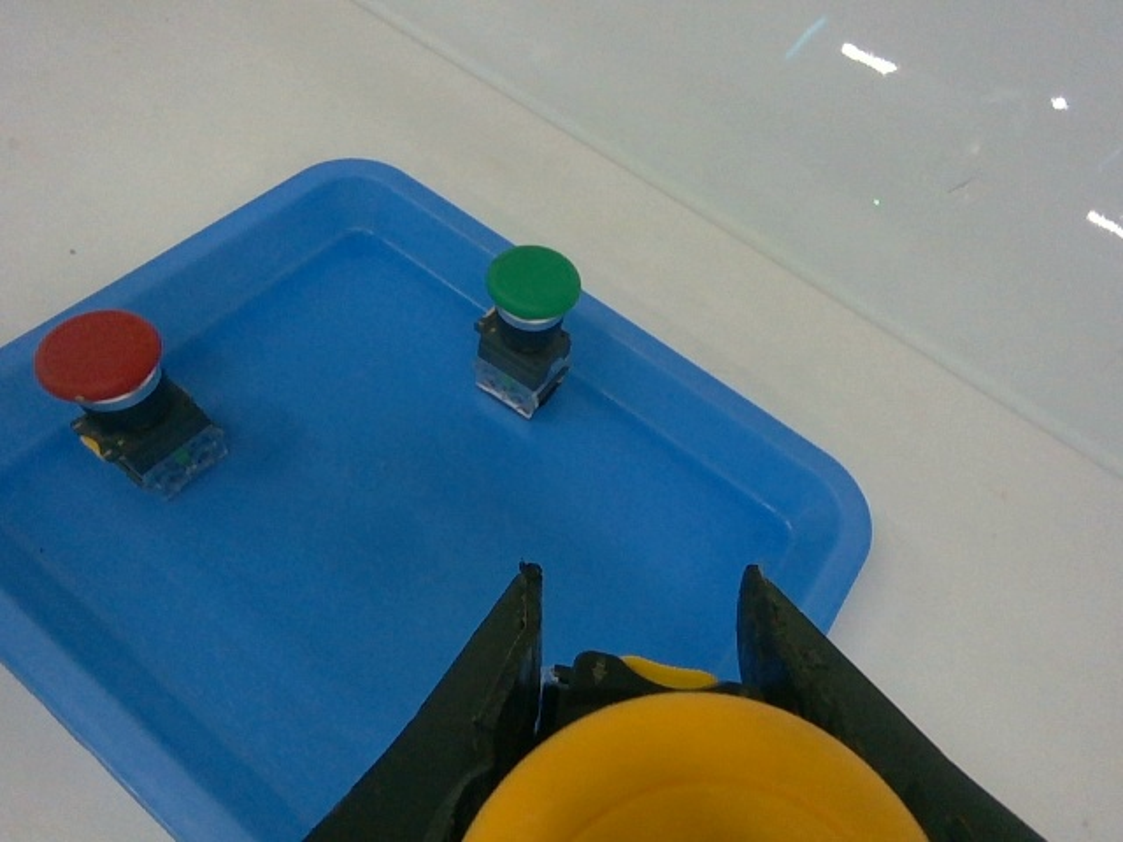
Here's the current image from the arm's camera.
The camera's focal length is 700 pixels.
[request] If the two vertical halves of the frame changed places, would the red button at pixel column 99, row 355 be found to the right of the centre line?
a. no b. yes
[reply] b.
[request] Starting from the centre of the picture, which direction leads toward the tray at pixel column 236, row 639, right or left?
a. right b. left
[reply] b.
